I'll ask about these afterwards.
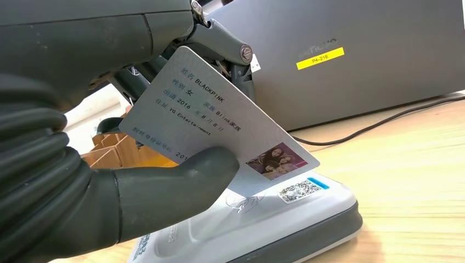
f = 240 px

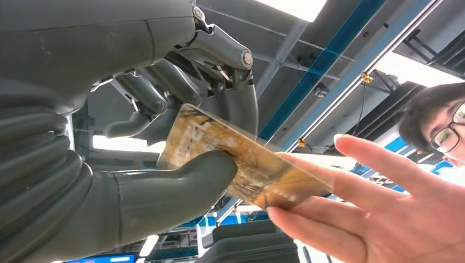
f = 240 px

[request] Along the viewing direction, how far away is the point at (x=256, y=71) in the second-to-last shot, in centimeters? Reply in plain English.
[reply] Roughly 42.6cm.
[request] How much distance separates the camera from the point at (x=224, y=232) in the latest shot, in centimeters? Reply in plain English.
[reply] The depth is 54.9cm.
